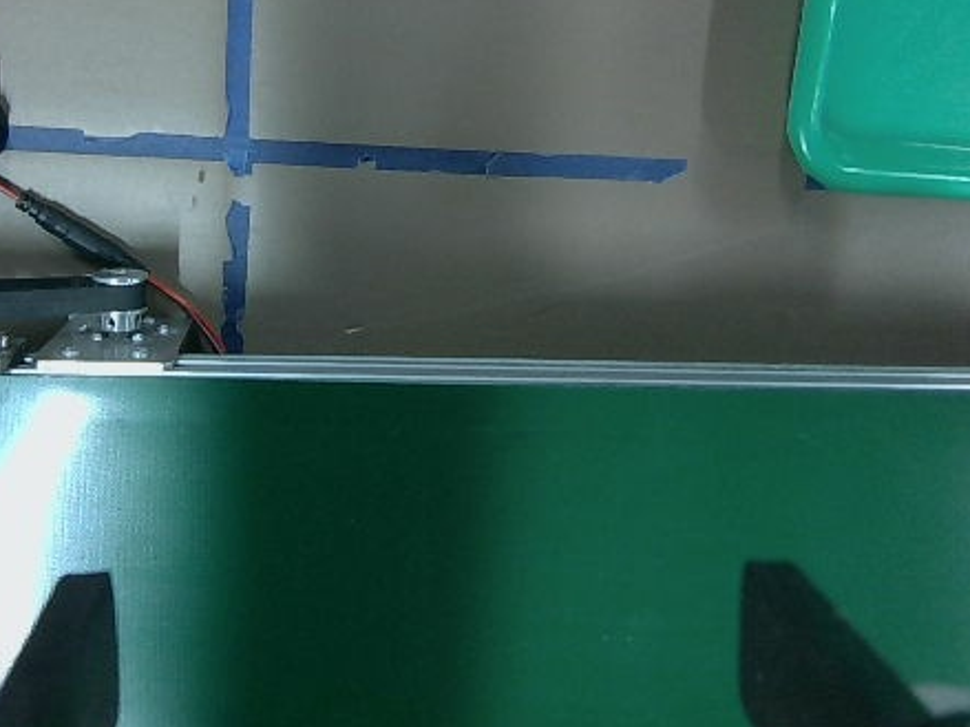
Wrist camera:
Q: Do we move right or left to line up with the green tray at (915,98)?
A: Right.
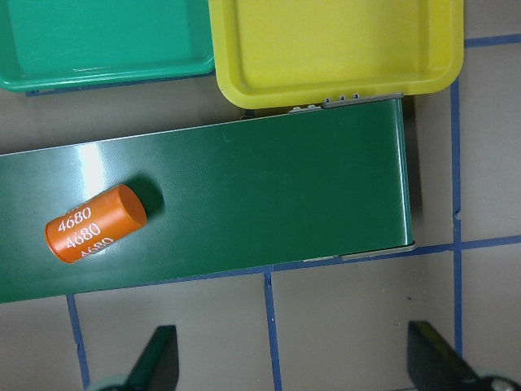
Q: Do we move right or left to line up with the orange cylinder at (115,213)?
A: Left.
